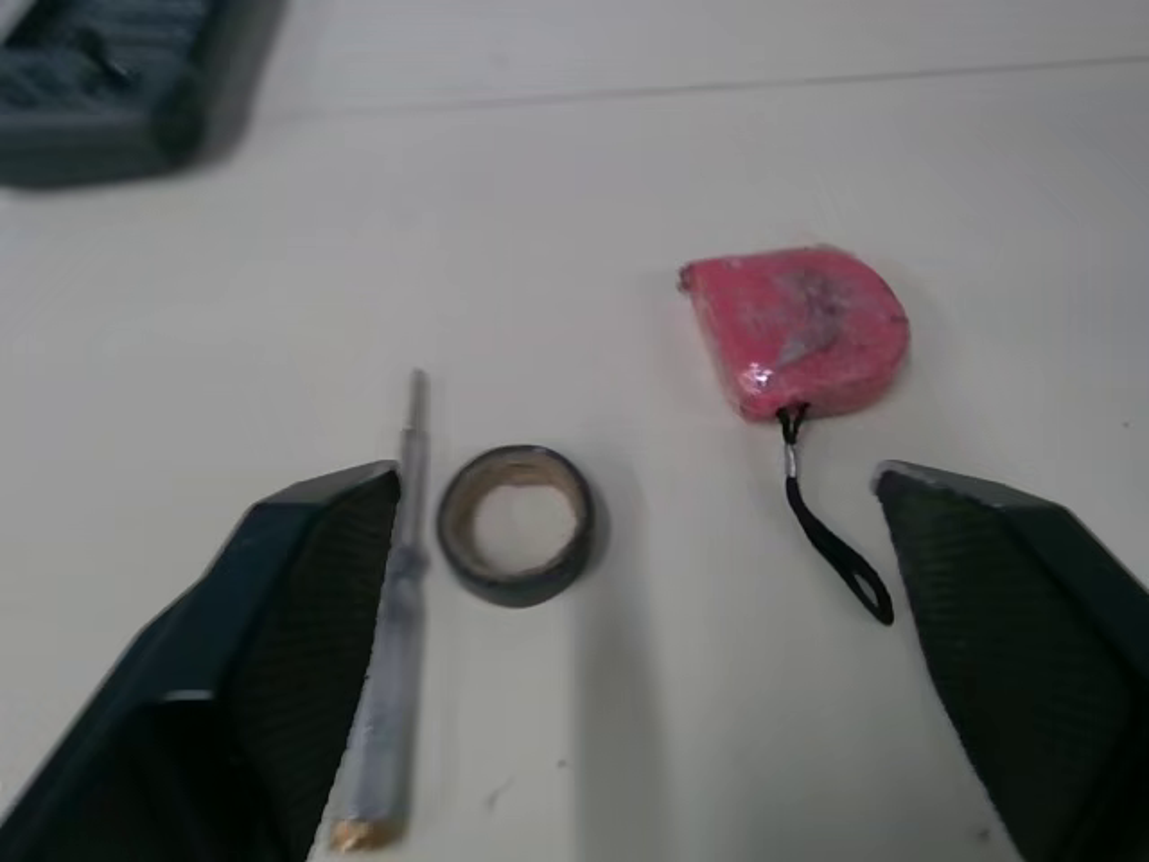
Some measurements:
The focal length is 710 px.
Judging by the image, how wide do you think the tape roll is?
1.6 in.
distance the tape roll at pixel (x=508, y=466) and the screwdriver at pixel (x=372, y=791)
3.4 in.
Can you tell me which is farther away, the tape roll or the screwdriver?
The tape roll.
